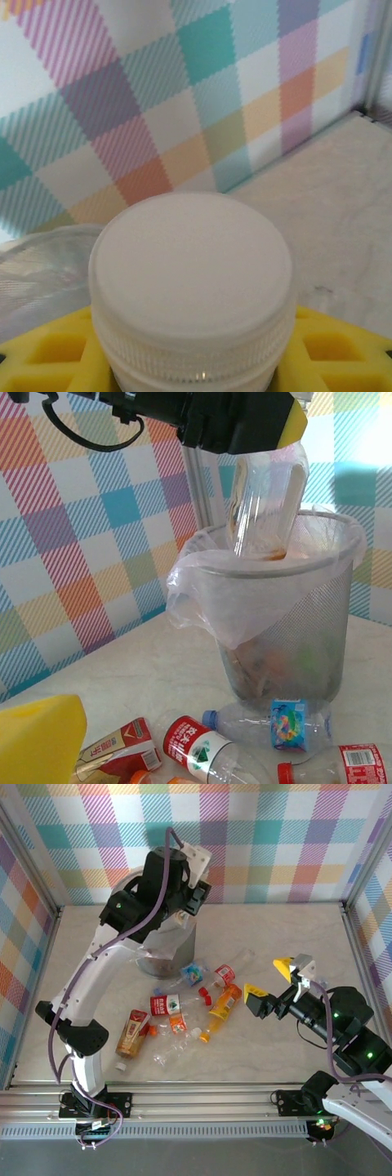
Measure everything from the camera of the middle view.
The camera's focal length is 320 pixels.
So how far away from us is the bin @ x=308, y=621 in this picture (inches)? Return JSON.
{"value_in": 16.0}
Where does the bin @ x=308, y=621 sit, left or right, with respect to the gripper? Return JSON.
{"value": "right"}
